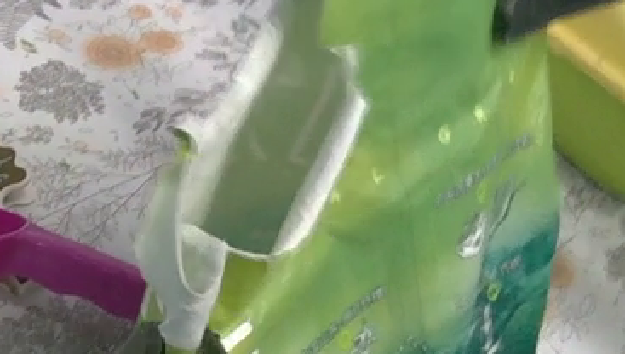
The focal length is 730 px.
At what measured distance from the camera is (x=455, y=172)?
0.21m

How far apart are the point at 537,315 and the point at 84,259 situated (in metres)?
0.20

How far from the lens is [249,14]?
1.972 feet

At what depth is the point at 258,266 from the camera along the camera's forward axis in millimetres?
147

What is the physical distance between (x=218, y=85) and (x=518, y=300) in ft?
1.04

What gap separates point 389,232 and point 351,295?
0.02m

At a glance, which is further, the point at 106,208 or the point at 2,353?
the point at 106,208

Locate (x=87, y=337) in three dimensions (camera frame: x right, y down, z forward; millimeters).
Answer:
(-114, 81, 353)

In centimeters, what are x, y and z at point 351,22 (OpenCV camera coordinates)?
(0.8, -3.3, 16.8)

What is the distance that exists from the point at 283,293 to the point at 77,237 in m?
0.26

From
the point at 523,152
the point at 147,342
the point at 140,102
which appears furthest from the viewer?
the point at 140,102

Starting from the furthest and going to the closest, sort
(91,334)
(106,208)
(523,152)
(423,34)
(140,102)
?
1. (140,102)
2. (106,208)
3. (91,334)
4. (523,152)
5. (423,34)

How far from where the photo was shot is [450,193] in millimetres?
214

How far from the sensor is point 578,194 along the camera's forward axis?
55.6 cm

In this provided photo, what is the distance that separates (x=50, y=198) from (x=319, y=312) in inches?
10.71

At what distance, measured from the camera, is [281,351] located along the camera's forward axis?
0.573 feet

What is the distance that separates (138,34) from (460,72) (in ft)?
1.26

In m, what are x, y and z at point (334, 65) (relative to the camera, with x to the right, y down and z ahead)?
(0.004, -0.024, 0.164)

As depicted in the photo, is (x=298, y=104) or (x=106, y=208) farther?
(x=106, y=208)

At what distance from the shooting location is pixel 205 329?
129 millimetres

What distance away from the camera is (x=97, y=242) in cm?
39.8

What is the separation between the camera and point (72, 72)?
49.2 centimetres

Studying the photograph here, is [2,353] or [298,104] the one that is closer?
[298,104]
